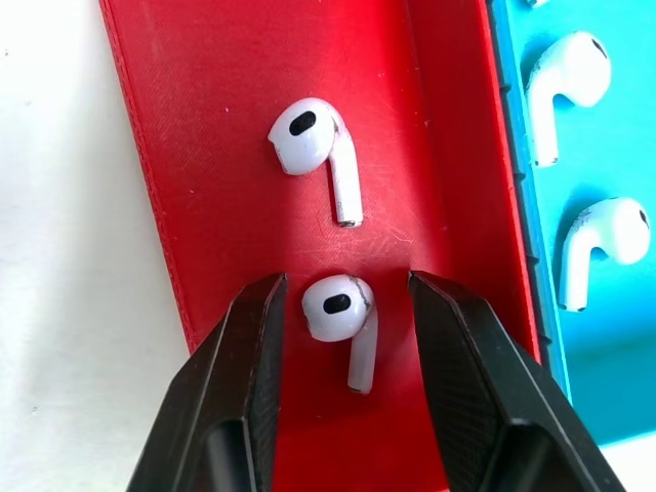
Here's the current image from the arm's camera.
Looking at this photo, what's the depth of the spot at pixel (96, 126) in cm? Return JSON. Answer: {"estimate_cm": 9.4}
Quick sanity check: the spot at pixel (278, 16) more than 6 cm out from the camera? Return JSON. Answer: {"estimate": true}
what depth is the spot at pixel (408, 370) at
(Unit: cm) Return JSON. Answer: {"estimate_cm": 10.5}
